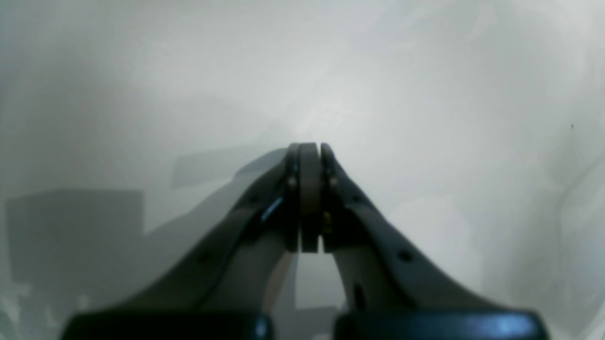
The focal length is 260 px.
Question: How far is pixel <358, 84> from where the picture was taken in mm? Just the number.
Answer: 127

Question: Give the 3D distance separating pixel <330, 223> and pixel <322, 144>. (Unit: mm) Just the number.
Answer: 40

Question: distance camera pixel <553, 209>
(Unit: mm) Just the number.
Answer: 155

